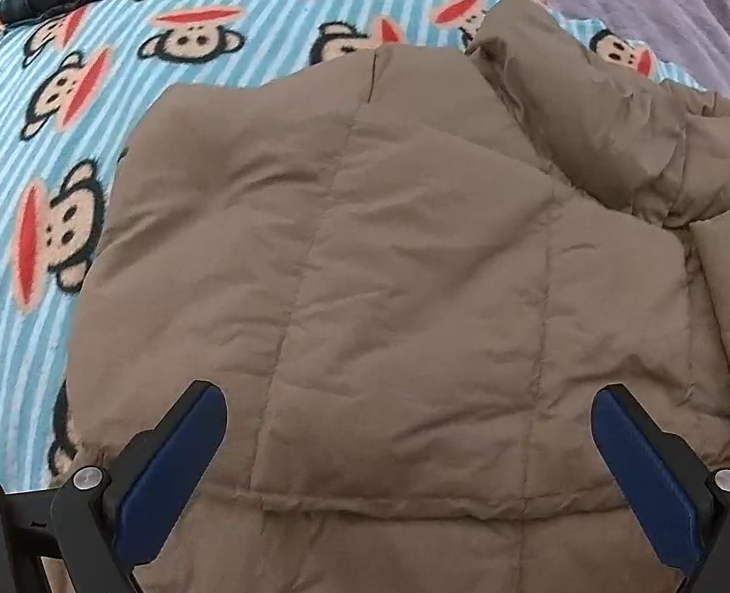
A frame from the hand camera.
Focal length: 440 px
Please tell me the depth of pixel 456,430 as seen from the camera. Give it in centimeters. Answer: 14.6
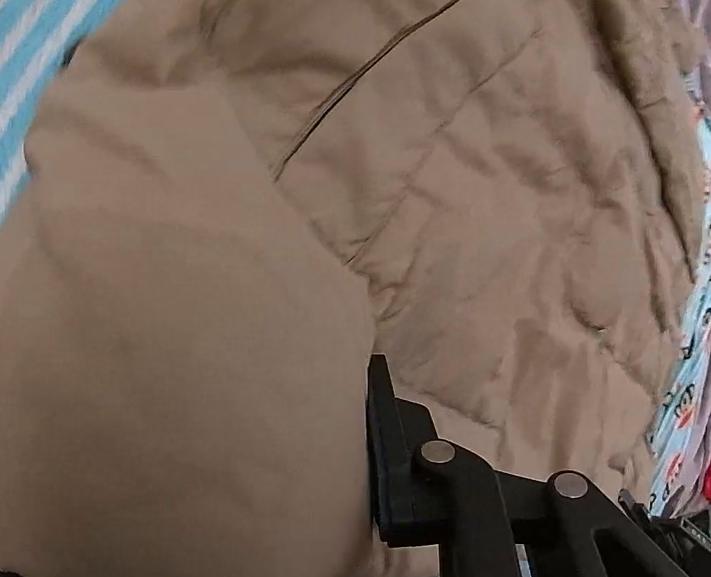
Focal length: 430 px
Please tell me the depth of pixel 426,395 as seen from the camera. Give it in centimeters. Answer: 16.2
